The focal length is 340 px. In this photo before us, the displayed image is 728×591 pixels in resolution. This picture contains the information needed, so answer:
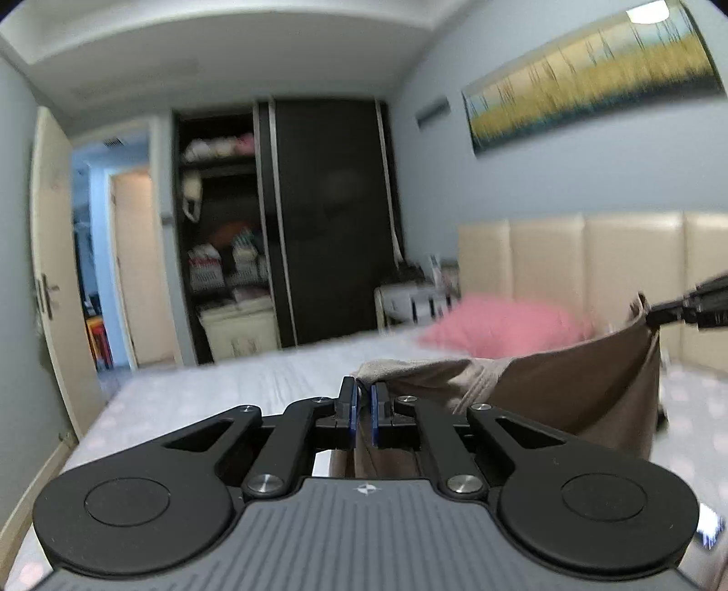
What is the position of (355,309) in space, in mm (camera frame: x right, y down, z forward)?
(-84, 47, 2577)

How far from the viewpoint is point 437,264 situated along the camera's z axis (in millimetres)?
2313

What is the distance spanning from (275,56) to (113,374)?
3.03 m

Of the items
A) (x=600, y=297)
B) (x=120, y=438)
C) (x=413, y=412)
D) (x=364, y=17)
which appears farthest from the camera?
(x=364, y=17)

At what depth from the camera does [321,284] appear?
247.2 cm

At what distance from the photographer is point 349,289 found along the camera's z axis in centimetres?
254.2

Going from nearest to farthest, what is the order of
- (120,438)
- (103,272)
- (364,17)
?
1. (120,438)
2. (364,17)
3. (103,272)

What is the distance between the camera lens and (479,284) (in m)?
1.80

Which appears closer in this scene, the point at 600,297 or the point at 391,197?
the point at 600,297

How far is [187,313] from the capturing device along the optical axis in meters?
2.15

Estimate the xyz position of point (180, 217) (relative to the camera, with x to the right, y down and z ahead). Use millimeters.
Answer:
(-1345, -620, 2143)

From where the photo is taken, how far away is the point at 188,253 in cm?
231.7

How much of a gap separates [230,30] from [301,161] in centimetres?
113.0

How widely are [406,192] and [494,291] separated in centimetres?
121.5

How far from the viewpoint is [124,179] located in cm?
259.0

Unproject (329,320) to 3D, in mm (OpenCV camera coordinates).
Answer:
(-278, 128, 2516)

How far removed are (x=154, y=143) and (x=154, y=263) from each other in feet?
4.42

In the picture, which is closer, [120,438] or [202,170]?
[120,438]

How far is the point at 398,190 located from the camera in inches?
103.61

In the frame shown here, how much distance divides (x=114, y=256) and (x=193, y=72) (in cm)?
194.3

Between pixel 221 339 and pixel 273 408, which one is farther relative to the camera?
pixel 221 339

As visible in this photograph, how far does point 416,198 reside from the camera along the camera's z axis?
2438 mm

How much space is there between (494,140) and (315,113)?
4.665 feet
